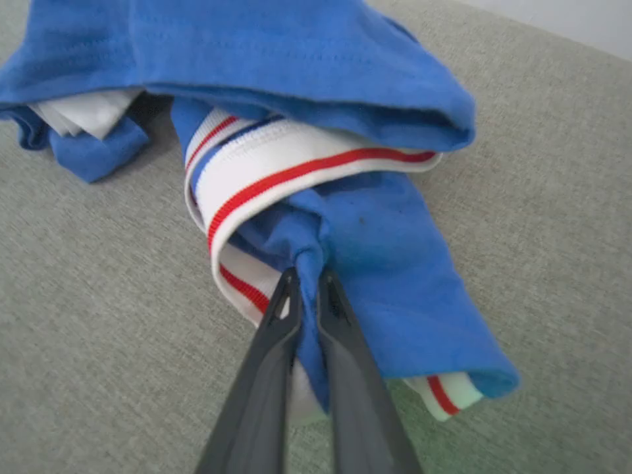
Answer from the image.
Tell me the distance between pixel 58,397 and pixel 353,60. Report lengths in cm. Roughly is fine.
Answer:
16 cm
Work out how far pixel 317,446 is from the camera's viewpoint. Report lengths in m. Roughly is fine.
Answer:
0.10 m
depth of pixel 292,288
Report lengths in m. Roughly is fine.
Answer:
0.09 m
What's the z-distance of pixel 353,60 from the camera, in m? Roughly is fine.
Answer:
0.09 m
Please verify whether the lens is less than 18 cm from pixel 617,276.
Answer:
yes
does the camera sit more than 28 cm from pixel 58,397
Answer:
no
